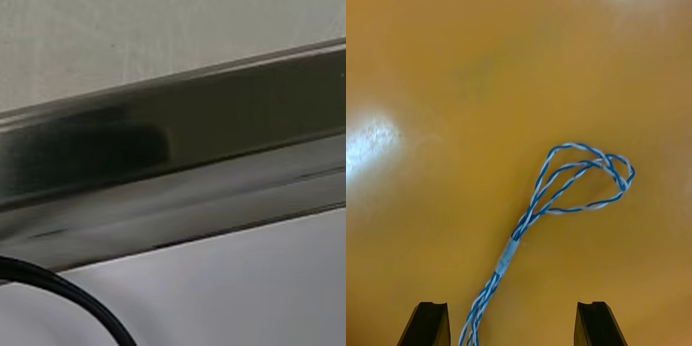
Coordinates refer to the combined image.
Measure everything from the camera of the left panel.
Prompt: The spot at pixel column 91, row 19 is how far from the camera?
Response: Approximately 11 centimetres.

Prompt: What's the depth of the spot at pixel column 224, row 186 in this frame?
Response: Approximately 10 centimetres.

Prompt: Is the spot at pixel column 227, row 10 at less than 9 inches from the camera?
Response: Yes.

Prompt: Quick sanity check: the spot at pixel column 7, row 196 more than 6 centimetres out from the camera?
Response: Yes.

